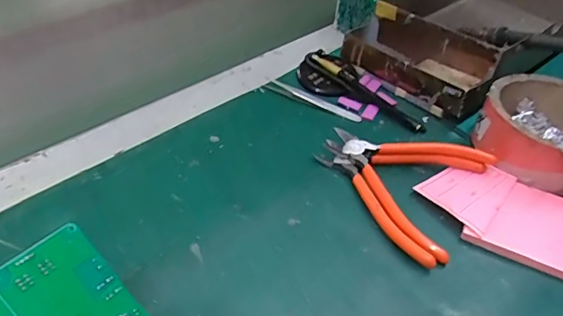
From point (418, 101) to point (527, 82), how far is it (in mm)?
109

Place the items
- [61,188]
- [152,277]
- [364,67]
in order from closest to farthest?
[152,277], [61,188], [364,67]

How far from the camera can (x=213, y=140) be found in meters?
0.452

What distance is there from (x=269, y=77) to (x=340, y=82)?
7.8 centimetres

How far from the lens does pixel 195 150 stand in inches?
17.22

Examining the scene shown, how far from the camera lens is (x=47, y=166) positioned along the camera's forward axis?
410 mm

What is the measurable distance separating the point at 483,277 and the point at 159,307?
0.240 m

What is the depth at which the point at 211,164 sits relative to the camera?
0.426 meters

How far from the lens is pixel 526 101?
1.593ft

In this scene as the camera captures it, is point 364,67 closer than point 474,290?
No

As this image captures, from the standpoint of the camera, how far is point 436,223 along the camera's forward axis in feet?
1.302

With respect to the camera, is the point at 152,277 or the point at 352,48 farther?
the point at 352,48

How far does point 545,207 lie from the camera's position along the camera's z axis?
40.3 cm

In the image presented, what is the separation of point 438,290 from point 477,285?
33 millimetres

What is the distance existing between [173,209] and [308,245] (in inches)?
4.45

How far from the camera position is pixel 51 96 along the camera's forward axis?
1.966ft

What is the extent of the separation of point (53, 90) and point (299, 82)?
1.040 ft

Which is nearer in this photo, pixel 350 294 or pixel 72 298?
pixel 72 298

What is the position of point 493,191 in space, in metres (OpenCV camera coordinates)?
(0.184, 0.029, 0.412)

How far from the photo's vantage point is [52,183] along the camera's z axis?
39.9cm

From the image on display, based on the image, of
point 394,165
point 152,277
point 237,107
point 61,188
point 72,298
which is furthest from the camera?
point 237,107

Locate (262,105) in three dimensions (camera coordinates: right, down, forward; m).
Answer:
(-0.020, -0.055, 0.494)

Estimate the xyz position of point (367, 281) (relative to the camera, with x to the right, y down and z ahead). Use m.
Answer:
(0.064, 0.091, 0.350)
